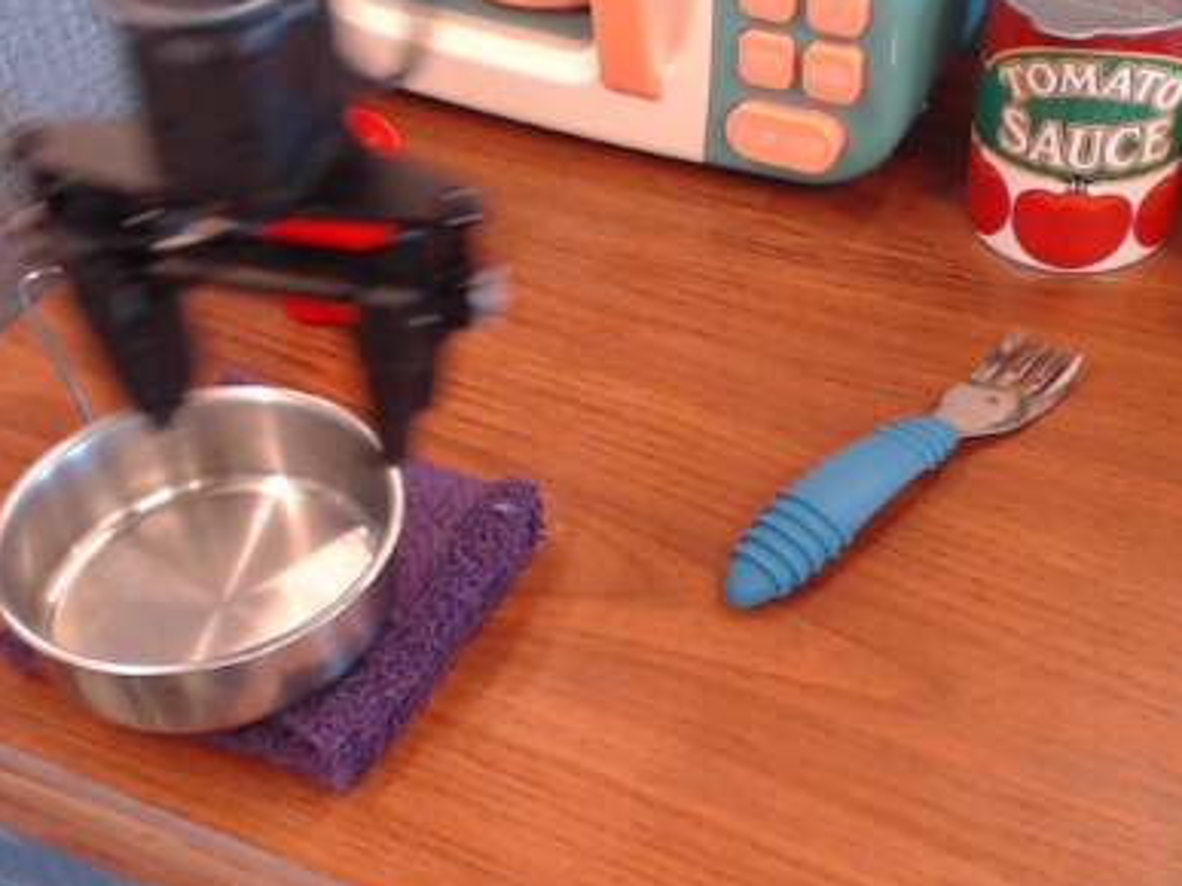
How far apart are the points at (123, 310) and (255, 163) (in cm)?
5.2
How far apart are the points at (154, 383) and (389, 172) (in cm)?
7.8
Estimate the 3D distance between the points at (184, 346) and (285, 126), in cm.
8.0
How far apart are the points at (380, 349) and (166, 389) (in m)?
0.064
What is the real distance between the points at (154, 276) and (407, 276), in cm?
6.1
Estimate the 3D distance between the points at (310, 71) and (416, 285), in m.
0.047
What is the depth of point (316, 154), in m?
0.379
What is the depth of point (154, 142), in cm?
36.5
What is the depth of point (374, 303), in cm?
37.6
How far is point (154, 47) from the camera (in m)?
0.350
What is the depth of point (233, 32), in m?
0.344
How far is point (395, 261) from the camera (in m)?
0.379
